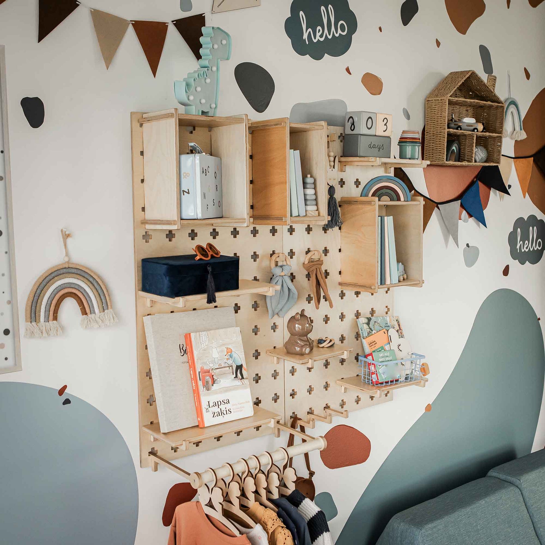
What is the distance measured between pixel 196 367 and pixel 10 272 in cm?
56

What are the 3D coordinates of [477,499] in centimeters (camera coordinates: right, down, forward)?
(80, 89, 218)

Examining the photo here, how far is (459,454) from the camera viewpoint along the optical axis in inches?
102

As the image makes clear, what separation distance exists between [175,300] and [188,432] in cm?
40

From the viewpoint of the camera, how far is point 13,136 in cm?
139

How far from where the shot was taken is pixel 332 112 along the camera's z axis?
78.6 inches

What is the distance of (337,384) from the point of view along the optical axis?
80.8 inches

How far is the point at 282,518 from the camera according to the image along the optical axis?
1521 millimetres

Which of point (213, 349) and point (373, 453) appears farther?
point (373, 453)

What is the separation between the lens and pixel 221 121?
1.53m

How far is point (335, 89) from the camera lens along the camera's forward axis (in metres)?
2.01

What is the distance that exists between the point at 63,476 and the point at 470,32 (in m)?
2.37

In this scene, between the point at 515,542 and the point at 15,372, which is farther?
the point at 515,542

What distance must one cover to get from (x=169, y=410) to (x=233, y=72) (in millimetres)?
1055

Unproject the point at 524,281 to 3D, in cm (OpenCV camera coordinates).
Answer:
(128, 5, 282)

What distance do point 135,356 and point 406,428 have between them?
131 centimetres

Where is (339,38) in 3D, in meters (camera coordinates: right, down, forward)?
(0.24, -0.85, 2.01)

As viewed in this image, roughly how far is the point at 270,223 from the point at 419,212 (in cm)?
67

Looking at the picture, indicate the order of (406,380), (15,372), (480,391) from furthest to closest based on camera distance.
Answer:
1. (480,391)
2. (406,380)
3. (15,372)

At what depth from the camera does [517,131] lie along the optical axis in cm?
265

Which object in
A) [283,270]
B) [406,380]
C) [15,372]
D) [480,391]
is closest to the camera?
[15,372]

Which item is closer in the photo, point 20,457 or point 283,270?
point 20,457

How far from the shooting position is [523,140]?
2721 millimetres
